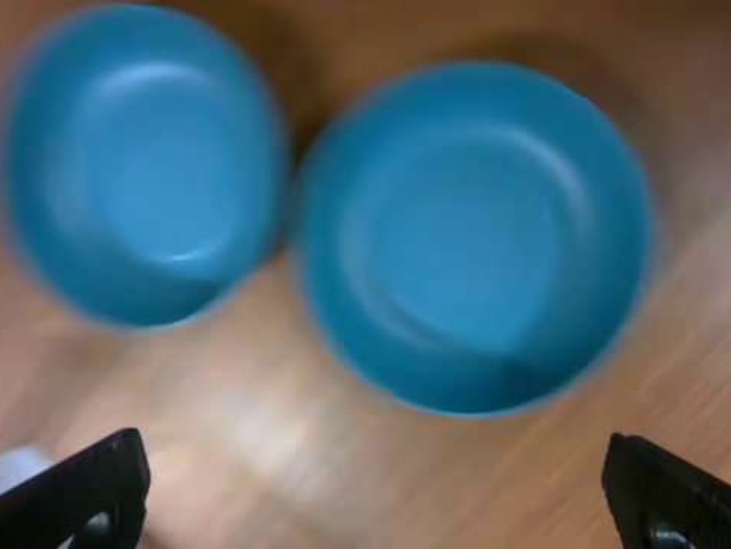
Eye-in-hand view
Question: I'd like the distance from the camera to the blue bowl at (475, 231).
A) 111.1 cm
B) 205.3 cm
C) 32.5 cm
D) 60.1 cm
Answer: C) 32.5 cm

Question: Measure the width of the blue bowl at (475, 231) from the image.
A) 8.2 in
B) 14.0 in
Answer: A) 8.2 in

